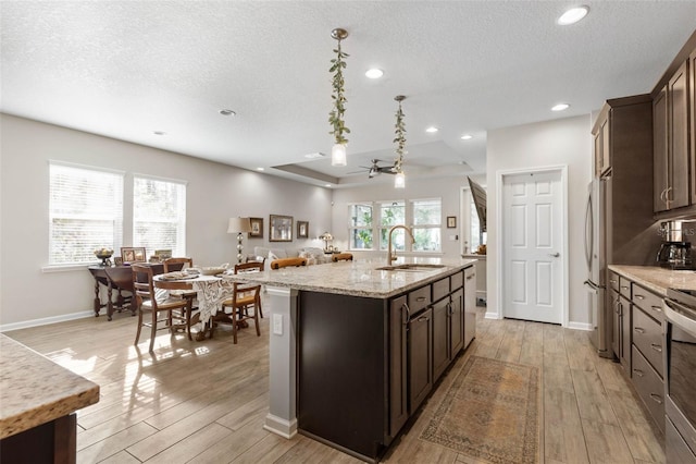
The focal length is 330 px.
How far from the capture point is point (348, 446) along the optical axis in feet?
6.00

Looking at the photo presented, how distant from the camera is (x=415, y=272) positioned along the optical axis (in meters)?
2.55

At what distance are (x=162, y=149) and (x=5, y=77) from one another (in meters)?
2.54

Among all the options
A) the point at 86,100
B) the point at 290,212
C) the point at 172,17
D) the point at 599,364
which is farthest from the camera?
the point at 290,212

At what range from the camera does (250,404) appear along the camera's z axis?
2.35m

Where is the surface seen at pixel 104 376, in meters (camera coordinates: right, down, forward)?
(-2.04, 1.21, 2.78)

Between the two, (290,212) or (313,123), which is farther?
(290,212)

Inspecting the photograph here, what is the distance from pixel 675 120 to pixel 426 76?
75.5 inches

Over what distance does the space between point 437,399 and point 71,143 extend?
561 centimetres

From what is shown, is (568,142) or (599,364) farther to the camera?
(568,142)

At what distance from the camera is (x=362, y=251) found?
9.90 meters

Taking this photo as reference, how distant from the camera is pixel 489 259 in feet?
15.3

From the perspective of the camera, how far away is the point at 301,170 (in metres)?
8.15

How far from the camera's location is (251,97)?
11.8ft

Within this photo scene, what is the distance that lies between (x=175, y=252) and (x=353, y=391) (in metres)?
5.26

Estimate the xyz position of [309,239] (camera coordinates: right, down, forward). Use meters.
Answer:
(-1.10, 0.20, 9.45)

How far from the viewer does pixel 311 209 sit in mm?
9508

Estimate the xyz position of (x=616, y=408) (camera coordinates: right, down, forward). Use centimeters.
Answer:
(182, 120, 225)

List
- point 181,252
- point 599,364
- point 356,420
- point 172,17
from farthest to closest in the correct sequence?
point 181,252
point 599,364
point 172,17
point 356,420

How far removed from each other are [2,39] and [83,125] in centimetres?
217

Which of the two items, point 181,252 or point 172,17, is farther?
point 181,252

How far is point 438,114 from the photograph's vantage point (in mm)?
4102

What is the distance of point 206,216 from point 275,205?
2047 millimetres
